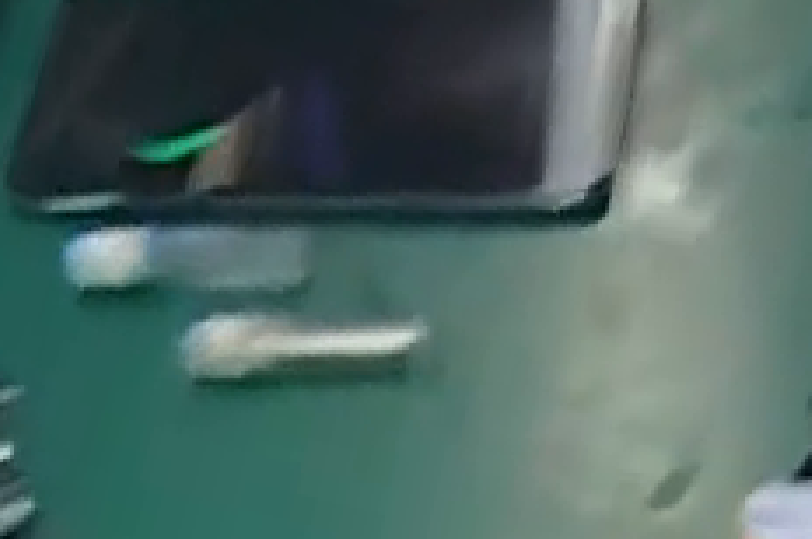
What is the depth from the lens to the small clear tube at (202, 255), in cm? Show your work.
Edges: (60, 256), (311, 259)
Real size across the line of sight: about 6.0 cm
Size in pixels = sqrt((311 - 60)^2 + (259 - 256)^2) = 251 px
Focal length: about 2020 px
Distance from the camera = focal length * real size / size in pixels = 2020 * 6.0 / 251 = 48.3 cm
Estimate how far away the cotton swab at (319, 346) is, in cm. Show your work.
Edges: (178, 345), (420, 345)
Real size across the line of sight: about 5.6 cm
Size in pixels = 420 - 178 = 242 px
Distance from the camera = focal length * real size / size in pixels = 2020 * 5.6 / 242 = 46.7 cm
